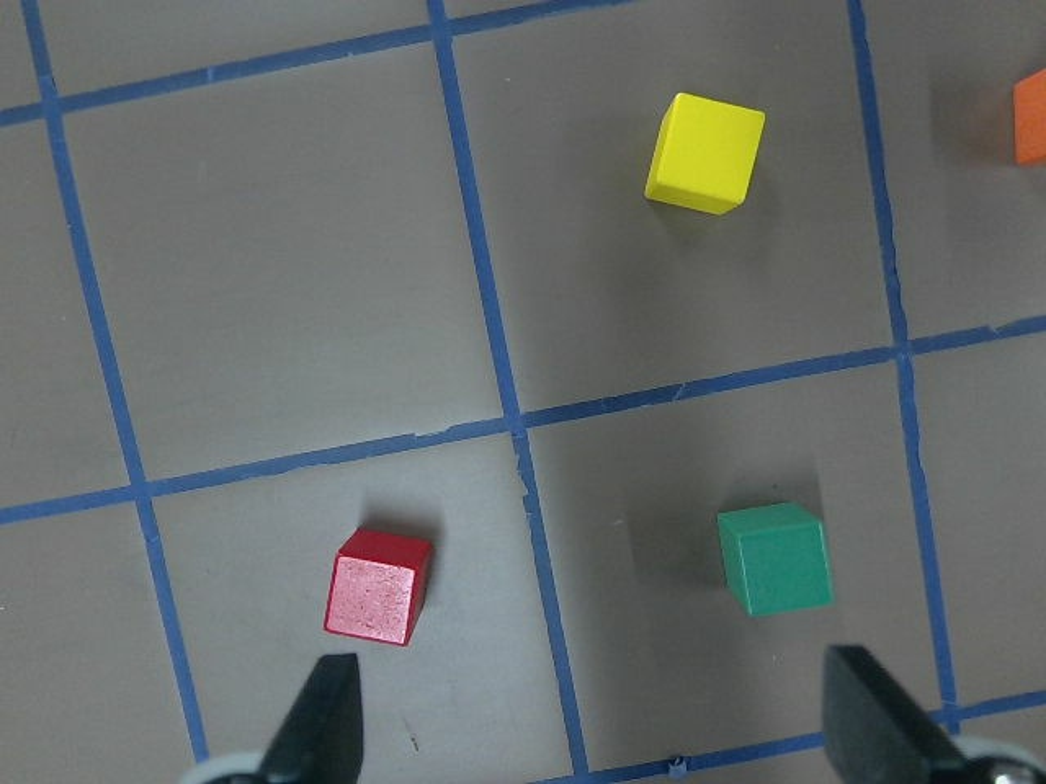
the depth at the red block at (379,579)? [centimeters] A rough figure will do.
42 cm.
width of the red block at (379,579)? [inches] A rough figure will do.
Approximately 2 in.
